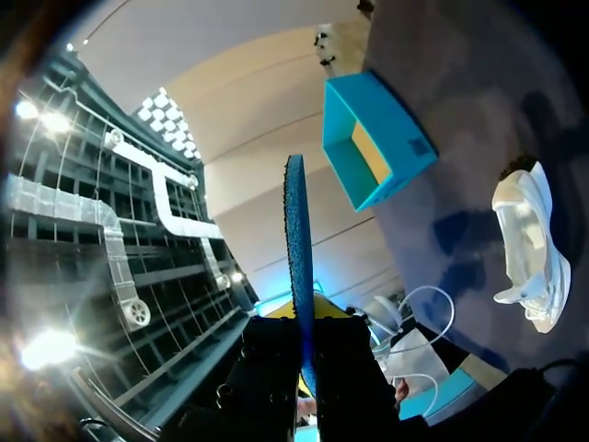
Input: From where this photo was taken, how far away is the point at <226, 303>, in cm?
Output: ~724.6 cm
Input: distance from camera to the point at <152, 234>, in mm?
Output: ~4316 mm
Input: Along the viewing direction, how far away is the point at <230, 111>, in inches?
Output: ~69.9 in
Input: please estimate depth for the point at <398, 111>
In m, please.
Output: ~0.363 m
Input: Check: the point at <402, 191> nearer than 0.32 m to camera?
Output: no
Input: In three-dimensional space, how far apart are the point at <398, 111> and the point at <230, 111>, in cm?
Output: ~204.6 cm
